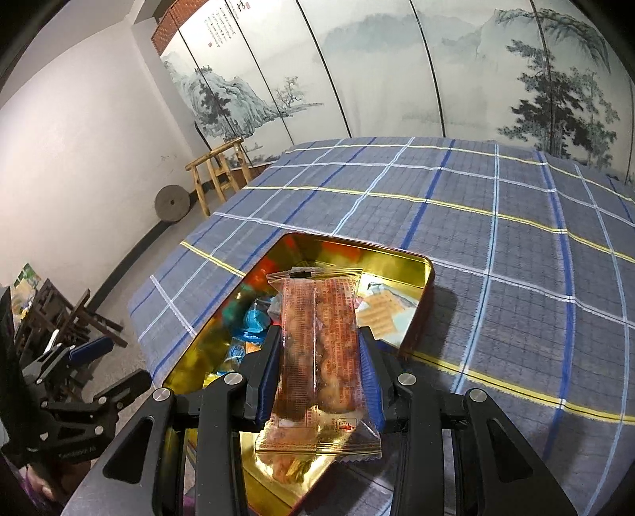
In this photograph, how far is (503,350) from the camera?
15.7 cm

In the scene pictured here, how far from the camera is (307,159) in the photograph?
60.0 centimetres

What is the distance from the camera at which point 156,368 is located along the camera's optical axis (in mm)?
270

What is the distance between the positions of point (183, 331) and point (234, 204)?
35.0 cm

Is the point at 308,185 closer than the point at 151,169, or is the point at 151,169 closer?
the point at 308,185

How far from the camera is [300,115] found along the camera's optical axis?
1.238m

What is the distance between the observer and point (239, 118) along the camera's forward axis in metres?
1.482

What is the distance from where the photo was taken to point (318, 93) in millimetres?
1047

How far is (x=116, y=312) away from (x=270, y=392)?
8.714 feet

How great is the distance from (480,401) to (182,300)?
407mm

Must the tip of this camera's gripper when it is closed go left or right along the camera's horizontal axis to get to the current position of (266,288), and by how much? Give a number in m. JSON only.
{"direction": "left", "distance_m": 0.062}

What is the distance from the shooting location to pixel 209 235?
0.481 metres

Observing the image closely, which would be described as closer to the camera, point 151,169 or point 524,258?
point 524,258

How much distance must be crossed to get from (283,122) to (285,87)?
0.262 metres

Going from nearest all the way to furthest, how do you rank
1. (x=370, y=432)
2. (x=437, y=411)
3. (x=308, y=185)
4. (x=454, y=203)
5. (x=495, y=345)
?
1. (x=437, y=411)
2. (x=370, y=432)
3. (x=495, y=345)
4. (x=454, y=203)
5. (x=308, y=185)

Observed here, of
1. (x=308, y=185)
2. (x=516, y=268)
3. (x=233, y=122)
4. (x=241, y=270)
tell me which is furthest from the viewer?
(x=233, y=122)

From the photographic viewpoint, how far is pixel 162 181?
247.1 cm

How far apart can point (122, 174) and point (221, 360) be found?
3.075 metres

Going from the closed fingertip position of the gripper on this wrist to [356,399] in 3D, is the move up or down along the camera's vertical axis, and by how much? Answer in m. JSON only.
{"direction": "down", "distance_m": 0.022}

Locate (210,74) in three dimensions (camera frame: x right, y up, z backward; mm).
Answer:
(-778, 1403, -1212)

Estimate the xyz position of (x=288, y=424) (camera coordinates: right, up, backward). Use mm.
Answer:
(-13, -68, -91)

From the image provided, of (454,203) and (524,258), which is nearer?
(524,258)

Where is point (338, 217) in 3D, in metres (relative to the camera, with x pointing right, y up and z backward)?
(0.031, 0.078, -0.363)

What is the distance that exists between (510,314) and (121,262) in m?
3.375

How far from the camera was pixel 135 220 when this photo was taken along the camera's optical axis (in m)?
2.346

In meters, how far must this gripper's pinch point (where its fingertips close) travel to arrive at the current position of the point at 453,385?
0.125

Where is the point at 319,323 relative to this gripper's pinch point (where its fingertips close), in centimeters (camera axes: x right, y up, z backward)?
(-0.1, 1.0, 1.1)
